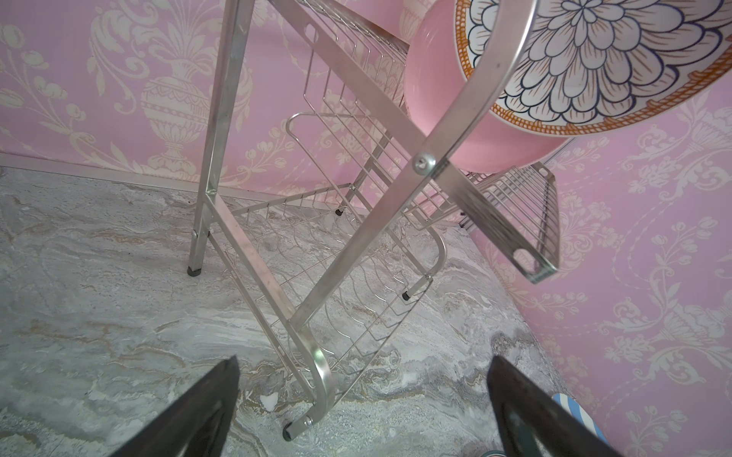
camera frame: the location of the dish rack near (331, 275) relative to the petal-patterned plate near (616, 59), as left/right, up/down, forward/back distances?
Left 9.2 inches, down 6.4 inches, back 1.8 inches
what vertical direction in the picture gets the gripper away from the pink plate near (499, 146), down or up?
Down
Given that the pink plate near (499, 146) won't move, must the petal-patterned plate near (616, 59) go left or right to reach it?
Left
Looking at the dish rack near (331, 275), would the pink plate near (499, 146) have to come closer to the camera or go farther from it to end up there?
Closer
